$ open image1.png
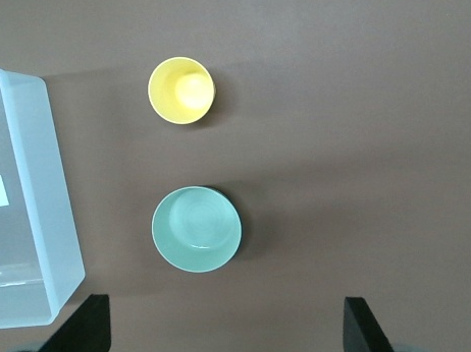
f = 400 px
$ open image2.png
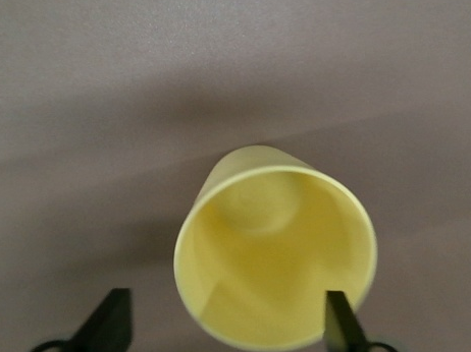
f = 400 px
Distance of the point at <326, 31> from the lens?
0.202 meters

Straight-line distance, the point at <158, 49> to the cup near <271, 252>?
0.123 meters

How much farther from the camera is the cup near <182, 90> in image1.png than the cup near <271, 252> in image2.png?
0.306 meters

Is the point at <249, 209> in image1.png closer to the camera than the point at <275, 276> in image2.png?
No

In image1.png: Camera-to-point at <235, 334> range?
0.618 meters

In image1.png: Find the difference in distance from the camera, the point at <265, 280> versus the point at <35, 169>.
0.090 meters

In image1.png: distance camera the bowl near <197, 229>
0.579 meters

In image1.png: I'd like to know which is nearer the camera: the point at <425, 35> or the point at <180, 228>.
The point at <425, 35>

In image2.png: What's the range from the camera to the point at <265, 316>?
0.178 meters

